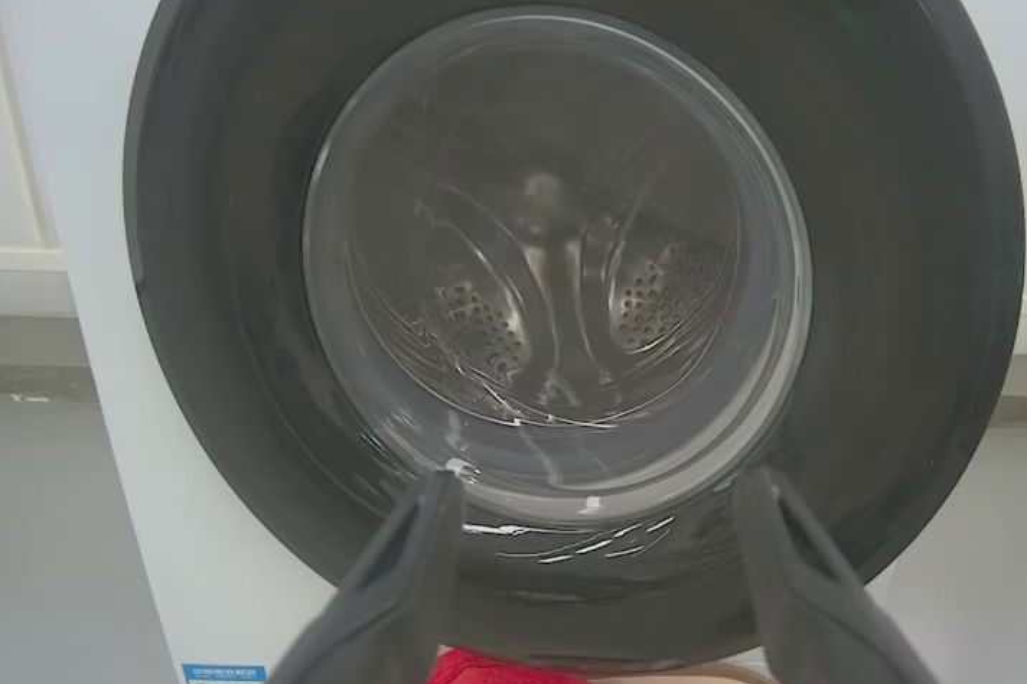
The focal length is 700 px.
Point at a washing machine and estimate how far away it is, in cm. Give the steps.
Pixel: (524, 147)
Edges: (78, 312), (1016, 312)
Apparent size = 1016 − 78 = 938 px
Real size ≈ 55.2 cm
Distance = focal length × real size ÷ apparent size = 700 × 55.2 ÷ 938 = 41.2 cm
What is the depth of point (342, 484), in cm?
47.8
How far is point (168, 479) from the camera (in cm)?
49.8
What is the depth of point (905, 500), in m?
0.40
